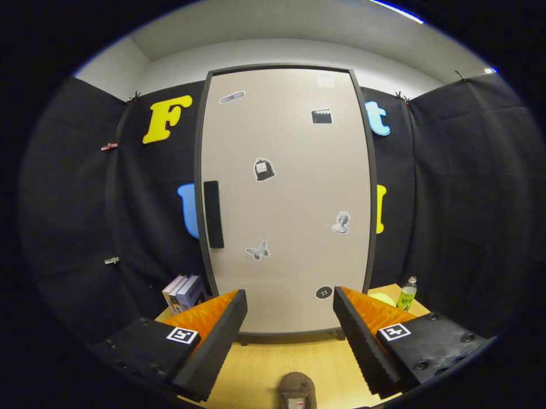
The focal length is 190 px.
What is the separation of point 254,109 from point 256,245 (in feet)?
1.090

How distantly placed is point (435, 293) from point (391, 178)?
0.800m

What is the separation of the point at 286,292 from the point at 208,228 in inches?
9.32

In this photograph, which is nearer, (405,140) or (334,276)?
(334,276)

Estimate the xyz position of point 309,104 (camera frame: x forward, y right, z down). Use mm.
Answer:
(346, 73, -253)

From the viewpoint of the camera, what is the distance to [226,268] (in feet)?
1.238

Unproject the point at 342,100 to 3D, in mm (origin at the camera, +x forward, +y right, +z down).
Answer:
(341, 150, -276)

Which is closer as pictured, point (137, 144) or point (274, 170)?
point (274, 170)

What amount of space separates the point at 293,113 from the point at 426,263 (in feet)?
3.552

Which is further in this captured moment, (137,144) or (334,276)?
(137,144)

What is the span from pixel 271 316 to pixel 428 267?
3.062 feet

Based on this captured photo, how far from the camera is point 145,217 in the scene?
0.770 metres

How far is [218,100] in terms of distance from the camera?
355mm

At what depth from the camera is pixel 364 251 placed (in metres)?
0.363

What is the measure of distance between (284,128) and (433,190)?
3.031 feet

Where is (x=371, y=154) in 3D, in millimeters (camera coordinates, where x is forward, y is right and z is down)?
(345, 206, -126)

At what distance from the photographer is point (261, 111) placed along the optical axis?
352mm

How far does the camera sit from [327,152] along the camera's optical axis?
1.156ft

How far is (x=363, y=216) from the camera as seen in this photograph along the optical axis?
1.174 ft

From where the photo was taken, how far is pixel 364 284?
0.370 metres

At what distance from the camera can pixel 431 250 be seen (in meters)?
0.715
